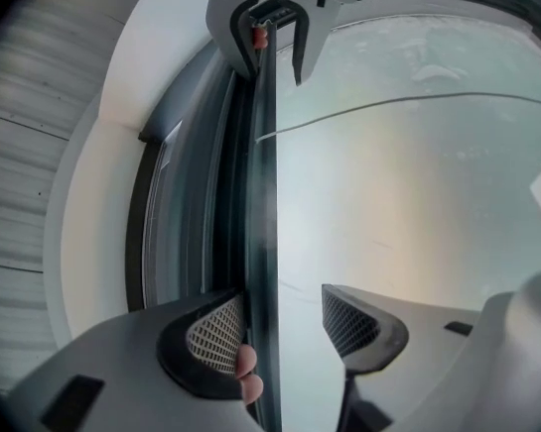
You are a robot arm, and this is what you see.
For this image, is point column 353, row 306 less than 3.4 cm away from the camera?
No.
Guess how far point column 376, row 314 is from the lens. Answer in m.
0.047 m.
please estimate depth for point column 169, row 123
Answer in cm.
54.6 cm.
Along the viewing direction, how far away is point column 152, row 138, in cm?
61.9 cm.
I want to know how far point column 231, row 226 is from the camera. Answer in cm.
9.6 cm.
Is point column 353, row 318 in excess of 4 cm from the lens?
Yes.
